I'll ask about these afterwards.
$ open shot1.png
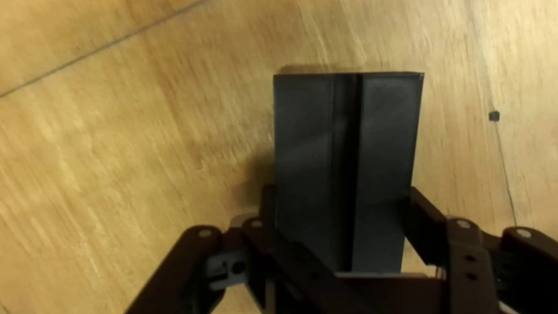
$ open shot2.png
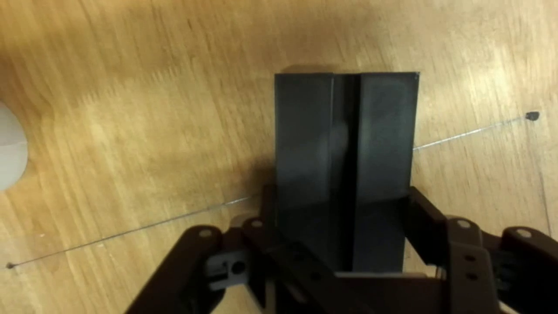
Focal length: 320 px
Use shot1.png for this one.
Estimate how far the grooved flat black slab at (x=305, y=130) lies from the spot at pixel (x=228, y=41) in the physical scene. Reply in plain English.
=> The estimated distance from the grooved flat black slab at (x=305, y=130) to the spot at pixel (x=228, y=41) is 5.9 centimetres.
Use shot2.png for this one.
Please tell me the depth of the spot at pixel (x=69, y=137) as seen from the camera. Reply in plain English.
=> The spot at pixel (x=69, y=137) has a depth from the camera of 17.7 centimetres.
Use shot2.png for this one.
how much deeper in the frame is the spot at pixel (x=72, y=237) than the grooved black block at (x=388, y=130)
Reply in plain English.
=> The extra depth of the spot at pixel (x=72, y=237) over the grooved black block at (x=388, y=130) is 4.6 centimetres.
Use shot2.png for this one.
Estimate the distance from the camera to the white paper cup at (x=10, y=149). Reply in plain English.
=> The estimated depth of the white paper cup at (x=10, y=149) from the camera is 16.7 centimetres.
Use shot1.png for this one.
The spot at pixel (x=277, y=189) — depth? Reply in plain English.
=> The distance from the camera to the spot at pixel (x=277, y=189) is 15.1 centimetres.
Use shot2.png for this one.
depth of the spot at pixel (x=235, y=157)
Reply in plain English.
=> Relative to the camera, the spot at pixel (x=235, y=157) sits at a depth of 17.3 centimetres.
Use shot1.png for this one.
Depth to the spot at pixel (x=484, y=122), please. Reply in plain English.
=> From the lens, the spot at pixel (x=484, y=122) is about 16.0 centimetres away.
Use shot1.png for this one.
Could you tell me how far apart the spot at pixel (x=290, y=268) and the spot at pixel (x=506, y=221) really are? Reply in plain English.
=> A string stretched from the spot at pixel (x=290, y=268) to the spot at pixel (x=506, y=221) would measure 14.7 centimetres.
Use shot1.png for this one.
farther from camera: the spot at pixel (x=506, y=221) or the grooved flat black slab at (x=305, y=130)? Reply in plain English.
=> Of the spot at pixel (x=506, y=221) and the grooved flat black slab at (x=305, y=130), the more distant from the viewpoint is the spot at pixel (x=506, y=221).
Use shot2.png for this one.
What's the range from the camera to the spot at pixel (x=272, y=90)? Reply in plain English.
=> The depth of the spot at pixel (x=272, y=90) is 16.5 centimetres.
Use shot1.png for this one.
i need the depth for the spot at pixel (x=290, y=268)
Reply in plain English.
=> In camera coordinates, the spot at pixel (x=290, y=268) has a depth of 8.9 centimetres.
